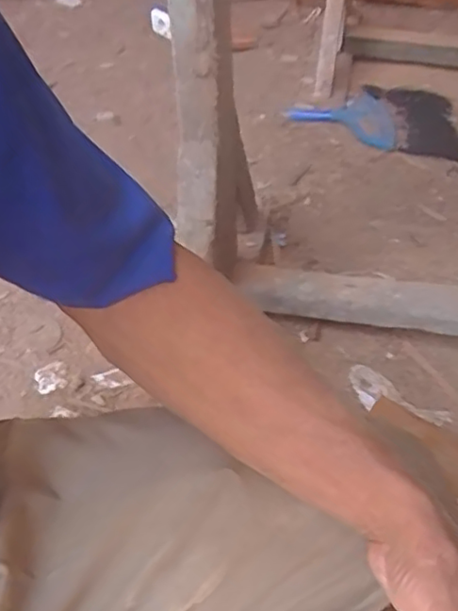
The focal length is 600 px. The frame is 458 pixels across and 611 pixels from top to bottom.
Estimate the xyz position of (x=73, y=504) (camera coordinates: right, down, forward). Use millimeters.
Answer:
(-98, 127, 370)

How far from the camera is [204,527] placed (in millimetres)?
352

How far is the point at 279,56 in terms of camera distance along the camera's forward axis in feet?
5.68

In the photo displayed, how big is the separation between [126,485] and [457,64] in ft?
4.92

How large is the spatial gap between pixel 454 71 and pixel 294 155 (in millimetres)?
542

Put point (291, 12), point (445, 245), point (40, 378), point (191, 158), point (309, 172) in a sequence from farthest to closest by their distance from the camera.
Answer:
point (291, 12), point (309, 172), point (445, 245), point (40, 378), point (191, 158)

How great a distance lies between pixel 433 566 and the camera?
12.45 inches

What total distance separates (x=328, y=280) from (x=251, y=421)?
558 millimetres

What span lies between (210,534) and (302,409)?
9.5 centimetres

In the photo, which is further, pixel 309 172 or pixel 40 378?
pixel 309 172

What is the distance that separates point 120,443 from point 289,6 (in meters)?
1.89

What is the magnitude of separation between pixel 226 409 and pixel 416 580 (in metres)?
0.15

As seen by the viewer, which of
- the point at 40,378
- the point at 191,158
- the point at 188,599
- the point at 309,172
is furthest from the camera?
the point at 309,172

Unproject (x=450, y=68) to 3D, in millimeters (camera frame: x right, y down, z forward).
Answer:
(550, -571, 1559)

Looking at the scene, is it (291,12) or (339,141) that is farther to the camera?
(291,12)

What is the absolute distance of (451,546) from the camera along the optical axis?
1.050ft

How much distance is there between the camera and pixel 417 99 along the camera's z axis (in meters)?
1.40

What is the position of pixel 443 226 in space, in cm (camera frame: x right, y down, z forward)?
(39.2, -13.8, 111.0)

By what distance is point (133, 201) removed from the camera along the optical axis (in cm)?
35.7

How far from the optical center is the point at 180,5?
62.9 cm

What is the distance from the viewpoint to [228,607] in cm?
34.4

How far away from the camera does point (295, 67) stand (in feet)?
5.60

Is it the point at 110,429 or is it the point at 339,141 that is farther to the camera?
the point at 339,141
